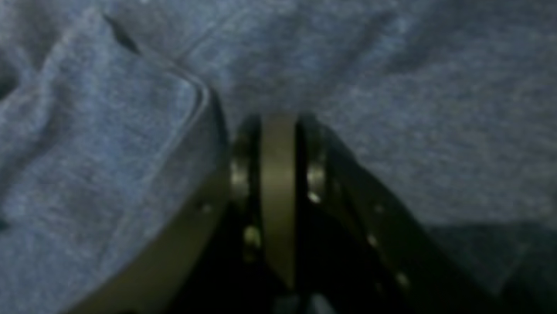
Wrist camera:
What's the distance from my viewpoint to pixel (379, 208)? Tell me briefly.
Roughly 0.082 meters from the viewpoint.
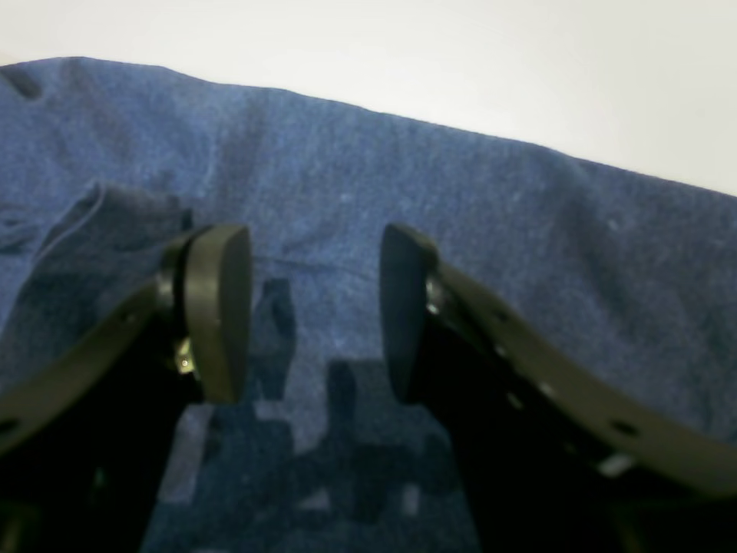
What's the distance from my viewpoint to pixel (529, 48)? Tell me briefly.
Roughly 0.155 meters from the viewpoint.
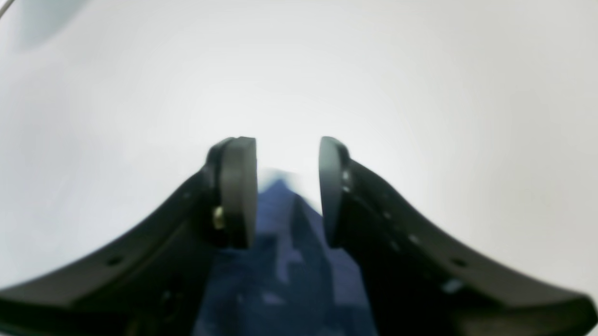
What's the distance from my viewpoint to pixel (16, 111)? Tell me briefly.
Roughly 0.234 meters from the viewpoint.
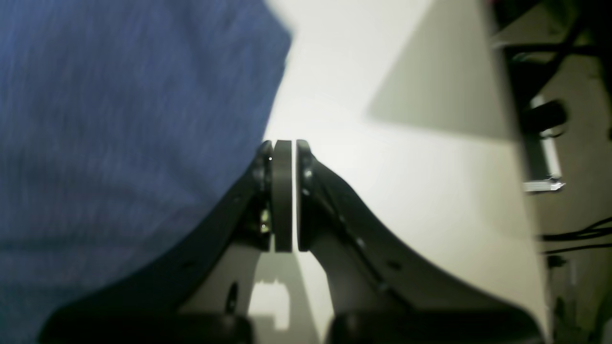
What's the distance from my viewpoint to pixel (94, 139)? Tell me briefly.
Roughly 0.150 meters from the viewpoint.
